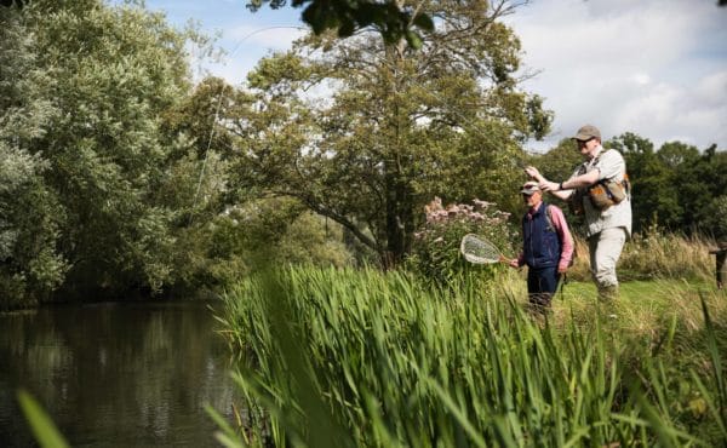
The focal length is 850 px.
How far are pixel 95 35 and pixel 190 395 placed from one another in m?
19.5

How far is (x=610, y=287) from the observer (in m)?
6.99

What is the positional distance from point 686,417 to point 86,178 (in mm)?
22108

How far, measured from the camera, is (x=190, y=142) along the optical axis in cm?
2392

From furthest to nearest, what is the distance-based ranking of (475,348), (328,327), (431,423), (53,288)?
1. (53,288)
2. (328,327)
3. (475,348)
4. (431,423)

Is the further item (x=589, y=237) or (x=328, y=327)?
(x=589, y=237)

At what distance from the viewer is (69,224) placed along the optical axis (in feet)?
84.6

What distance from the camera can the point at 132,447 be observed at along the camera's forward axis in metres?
6.50

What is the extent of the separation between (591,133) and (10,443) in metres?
5.18

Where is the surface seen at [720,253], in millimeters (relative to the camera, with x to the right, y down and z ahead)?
(3920, 326, 9336)

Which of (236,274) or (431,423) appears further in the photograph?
(236,274)

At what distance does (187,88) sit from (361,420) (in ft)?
94.4

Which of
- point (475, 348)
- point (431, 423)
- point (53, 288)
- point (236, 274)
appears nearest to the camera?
point (431, 423)

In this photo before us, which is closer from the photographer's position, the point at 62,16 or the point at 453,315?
the point at 453,315

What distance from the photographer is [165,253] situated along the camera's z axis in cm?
2780

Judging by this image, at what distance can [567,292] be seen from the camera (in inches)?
345

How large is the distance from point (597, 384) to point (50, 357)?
35.7 feet

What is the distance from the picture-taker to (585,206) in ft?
23.4

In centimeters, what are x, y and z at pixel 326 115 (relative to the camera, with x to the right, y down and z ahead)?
(-108, -316, 2473)

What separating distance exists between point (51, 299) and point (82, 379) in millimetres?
18209

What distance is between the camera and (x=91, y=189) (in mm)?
23844

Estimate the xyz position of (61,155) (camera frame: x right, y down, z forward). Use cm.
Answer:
(-821, -186, 2309)

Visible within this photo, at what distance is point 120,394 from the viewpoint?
9.05 m
